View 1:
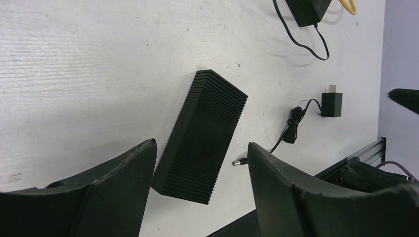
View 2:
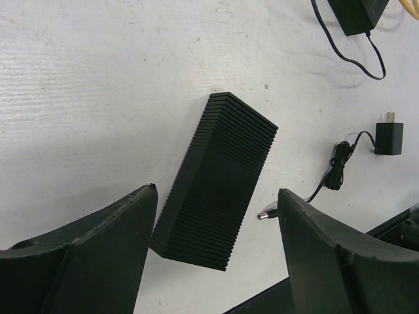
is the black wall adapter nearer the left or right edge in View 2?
right

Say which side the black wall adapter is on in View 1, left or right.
right

